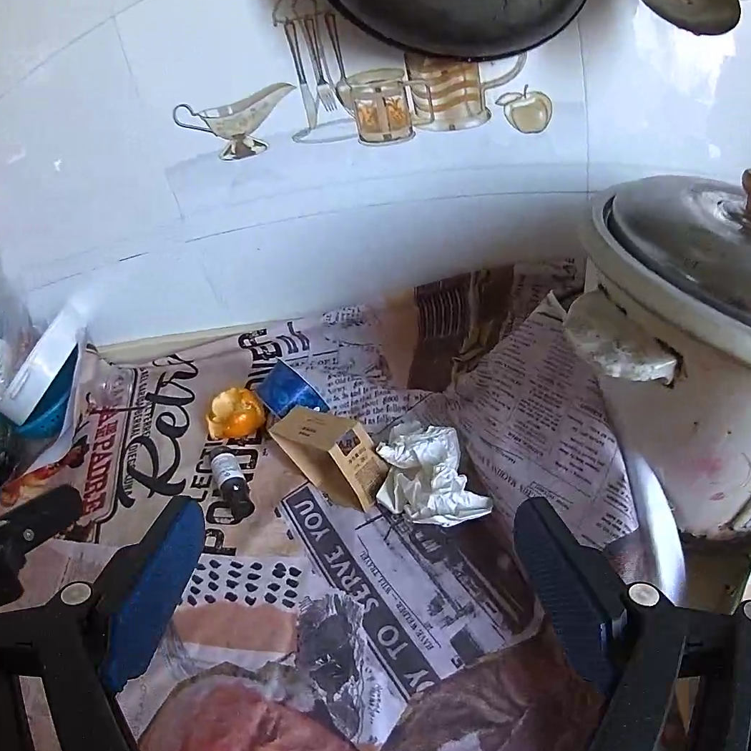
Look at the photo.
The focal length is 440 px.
Prompt: Quick check: the box at pixel (x=330, y=449) wider than 60 mm?
Response: Yes.

Prompt: please estimate depth for the white rice cooker at pixel (x=719, y=420)
Give it in millimetres.
Response: 163

Prompt: Find the distance between the box at pixel (x=330, y=449) and the white tissue at pixel (x=425, y=484). Give it in millimetres.
Response: 73

